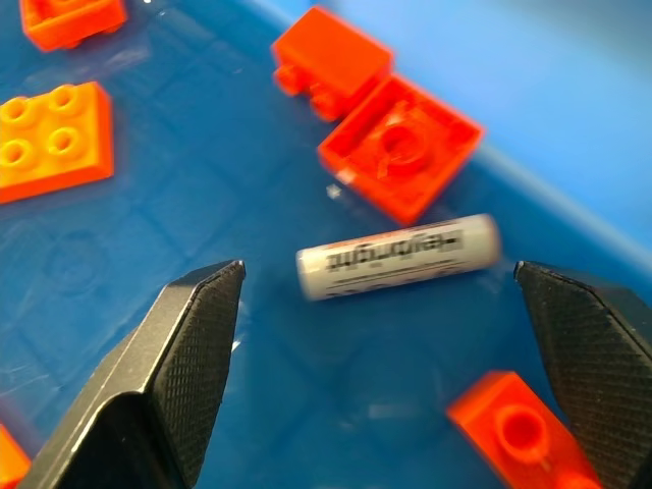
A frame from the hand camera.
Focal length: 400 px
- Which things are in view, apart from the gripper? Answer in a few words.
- Toy bricks, small white cylinder with print
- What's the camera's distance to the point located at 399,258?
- around 4.0 inches
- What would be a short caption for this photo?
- Gripper over a printed white cylinder
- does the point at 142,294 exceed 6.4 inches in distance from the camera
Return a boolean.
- false
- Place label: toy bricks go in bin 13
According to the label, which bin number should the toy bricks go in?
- The toy bricks should go in bin 13.
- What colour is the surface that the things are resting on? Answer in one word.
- Blue
